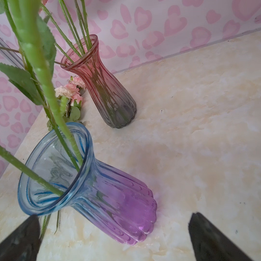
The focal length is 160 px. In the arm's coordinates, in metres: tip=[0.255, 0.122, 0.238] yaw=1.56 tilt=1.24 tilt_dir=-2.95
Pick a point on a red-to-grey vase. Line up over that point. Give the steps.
Red-to-grey vase: pixel (104, 85)
Going straight down, the gripper lands at: (189, 257)
Gap right in the image ≈ -0.077 m
Gap up in the image ≈ 0.304 m
Image right, in the arm's axes = (cos(yaw), sin(yaw)) = (cos(1.56), sin(1.56)) = (0.011, 1.000)
Image up, in the arm's axes = (-sin(yaw), cos(yaw)) = (-1.000, 0.011)
Move = gap right * image right + gap up * image up = -0.077 * (0.011, 1.000) + 0.304 * (-1.000, 0.011) = (-0.305, -0.074) m
New position = tip + move = (0.255, 0.122) + (-0.305, -0.074) = (-0.050, 0.048) m
Length of the move = sqrt((-0.305)^2 + (-0.074)^2) = 0.314 m
Lined up before the move (within 0.02 m)? 0.314 >= 0.02, so no
